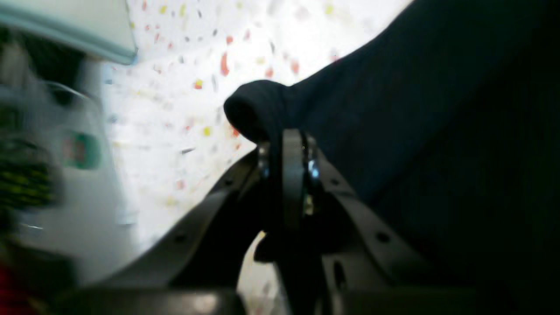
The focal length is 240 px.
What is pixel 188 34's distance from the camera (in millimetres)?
241

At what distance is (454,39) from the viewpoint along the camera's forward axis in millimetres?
117

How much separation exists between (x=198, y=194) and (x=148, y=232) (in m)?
0.102

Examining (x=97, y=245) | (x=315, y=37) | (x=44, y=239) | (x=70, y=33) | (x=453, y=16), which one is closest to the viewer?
(x=453, y=16)

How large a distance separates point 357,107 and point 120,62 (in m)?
0.276

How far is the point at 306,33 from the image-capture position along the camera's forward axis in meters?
0.166

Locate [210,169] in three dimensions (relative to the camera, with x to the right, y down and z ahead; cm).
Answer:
(-6.8, 0.8, 21.8)

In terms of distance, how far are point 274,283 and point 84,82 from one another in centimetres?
40.1

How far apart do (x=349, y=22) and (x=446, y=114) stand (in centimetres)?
8.2

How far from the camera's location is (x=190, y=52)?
9.39 inches

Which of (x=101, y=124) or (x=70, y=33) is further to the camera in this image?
(x=101, y=124)

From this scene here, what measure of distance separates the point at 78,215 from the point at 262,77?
15.91 inches

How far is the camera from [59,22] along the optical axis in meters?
0.207

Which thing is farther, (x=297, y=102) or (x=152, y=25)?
(x=152, y=25)

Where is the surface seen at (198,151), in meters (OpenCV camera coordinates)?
(-0.082, -0.009, 0.227)

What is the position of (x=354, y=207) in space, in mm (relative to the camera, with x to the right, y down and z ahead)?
(21, 14, 72)

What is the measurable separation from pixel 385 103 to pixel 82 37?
28.0 cm

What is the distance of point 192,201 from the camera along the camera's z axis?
231 millimetres

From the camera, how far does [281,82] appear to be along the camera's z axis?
0.177 meters

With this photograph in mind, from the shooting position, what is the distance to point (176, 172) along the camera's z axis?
245mm

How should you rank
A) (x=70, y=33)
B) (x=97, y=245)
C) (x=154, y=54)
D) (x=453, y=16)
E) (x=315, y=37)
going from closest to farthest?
(x=453, y=16) → (x=315, y=37) → (x=70, y=33) → (x=154, y=54) → (x=97, y=245)

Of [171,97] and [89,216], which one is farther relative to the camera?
[89,216]

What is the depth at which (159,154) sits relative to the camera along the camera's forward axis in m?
0.264
